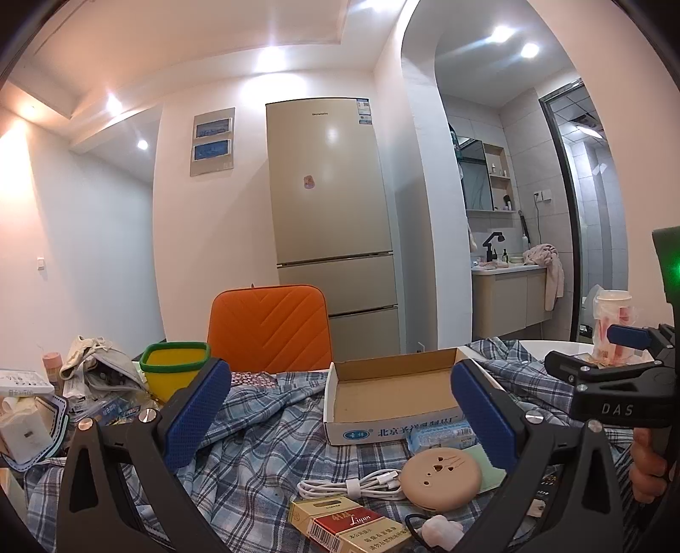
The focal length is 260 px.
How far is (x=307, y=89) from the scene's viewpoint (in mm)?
1517

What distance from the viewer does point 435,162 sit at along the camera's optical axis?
4.090 feet

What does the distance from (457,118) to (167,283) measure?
2.561 metres

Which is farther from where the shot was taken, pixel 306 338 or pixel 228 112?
pixel 228 112

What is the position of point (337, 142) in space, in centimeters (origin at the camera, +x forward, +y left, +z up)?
(109.6, 0.5, 66.1)

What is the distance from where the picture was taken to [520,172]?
170.6 cm

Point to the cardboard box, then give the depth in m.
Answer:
[391, 395], 0.393 m

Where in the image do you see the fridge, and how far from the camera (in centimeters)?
[331, 203], 111.5 centimeters

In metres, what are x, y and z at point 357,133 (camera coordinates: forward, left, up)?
(1.107, -0.091, 0.720)

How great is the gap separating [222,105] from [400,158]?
4.389 ft

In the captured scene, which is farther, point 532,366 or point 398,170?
point 398,170

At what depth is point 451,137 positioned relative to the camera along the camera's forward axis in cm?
130.6

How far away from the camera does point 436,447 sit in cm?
23.4

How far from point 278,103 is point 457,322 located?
148.0cm

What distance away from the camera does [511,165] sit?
5.796 feet

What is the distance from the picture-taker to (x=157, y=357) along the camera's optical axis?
0.408 meters

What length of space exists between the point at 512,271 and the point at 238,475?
5.414 ft

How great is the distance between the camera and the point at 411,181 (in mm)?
1410

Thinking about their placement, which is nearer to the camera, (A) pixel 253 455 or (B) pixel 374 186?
(A) pixel 253 455
